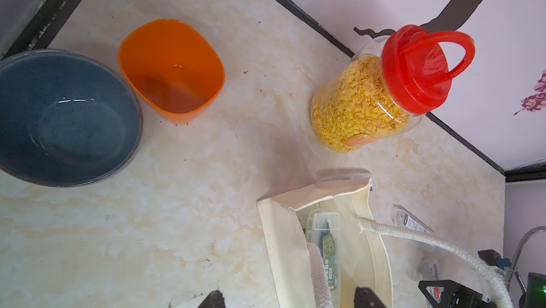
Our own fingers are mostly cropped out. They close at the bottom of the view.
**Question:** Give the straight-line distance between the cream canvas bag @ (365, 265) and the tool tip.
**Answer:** 27.1 cm

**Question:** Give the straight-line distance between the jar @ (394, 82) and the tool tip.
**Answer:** 28.3 cm

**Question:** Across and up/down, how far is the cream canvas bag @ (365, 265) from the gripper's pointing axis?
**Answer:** right by 11.7 cm, then down by 16.7 cm

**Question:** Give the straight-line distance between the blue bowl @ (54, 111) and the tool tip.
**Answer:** 36.5 cm

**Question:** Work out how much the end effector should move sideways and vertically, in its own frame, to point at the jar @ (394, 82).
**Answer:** right by 13.6 cm, then up by 6.3 cm

